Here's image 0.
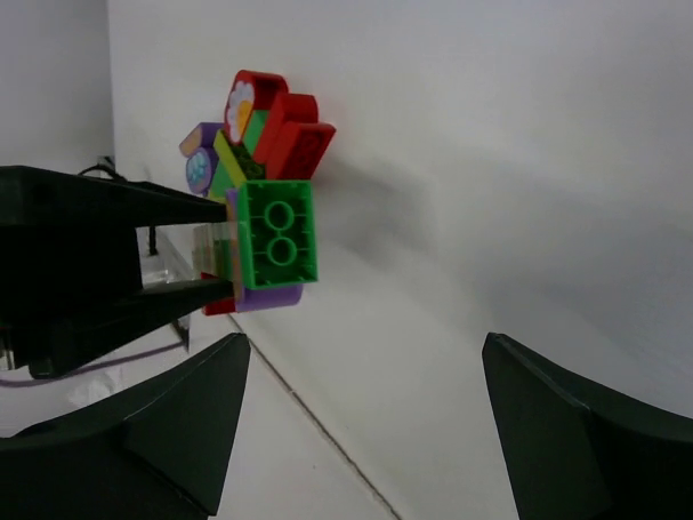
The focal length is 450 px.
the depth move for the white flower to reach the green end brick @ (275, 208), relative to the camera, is closer
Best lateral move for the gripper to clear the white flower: right.
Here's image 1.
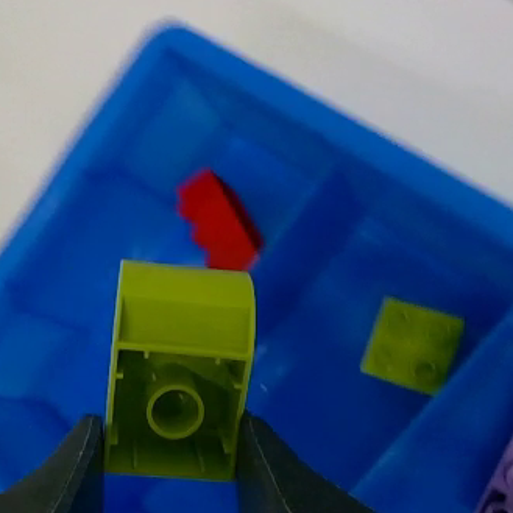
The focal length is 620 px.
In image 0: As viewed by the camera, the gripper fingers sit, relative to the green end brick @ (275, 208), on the right.
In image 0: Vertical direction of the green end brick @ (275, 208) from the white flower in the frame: down
